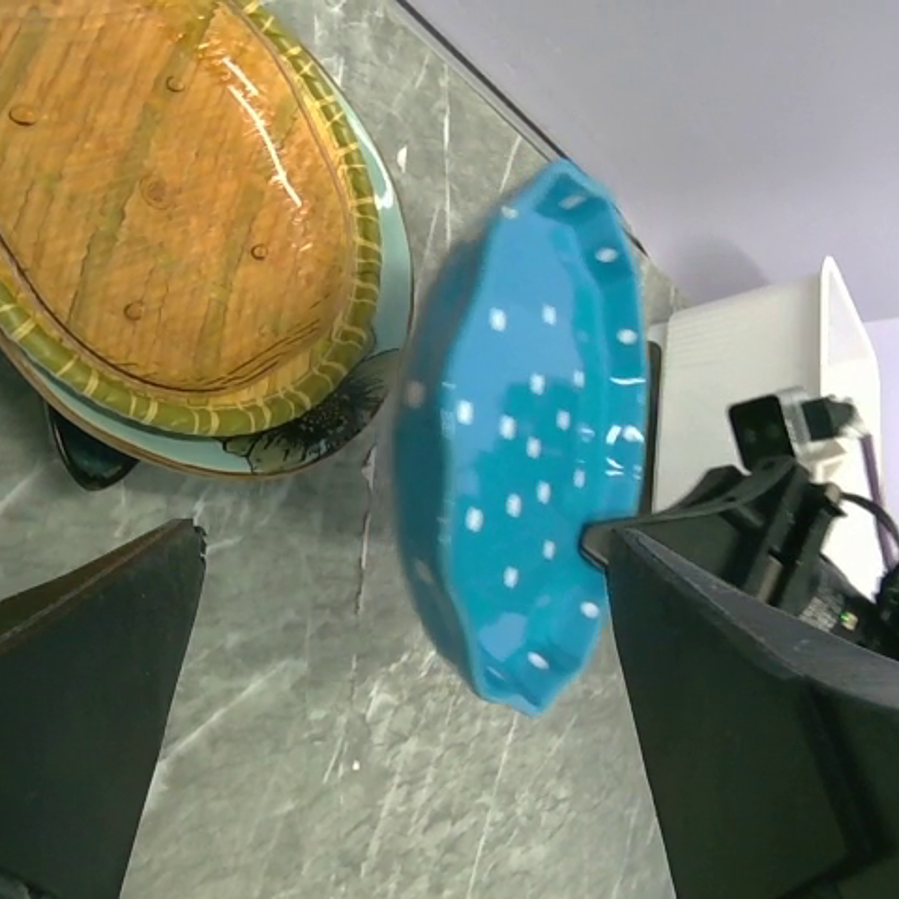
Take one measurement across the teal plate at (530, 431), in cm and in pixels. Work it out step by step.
True size ≈ 17.5 cm
Opposite edges: (506, 702), (531, 178)
Size in pixels = √((531 − 506)² + (702 − 178)²) = 525 px
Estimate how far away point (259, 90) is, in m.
0.293
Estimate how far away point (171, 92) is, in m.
0.268
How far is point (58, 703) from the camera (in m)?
0.093
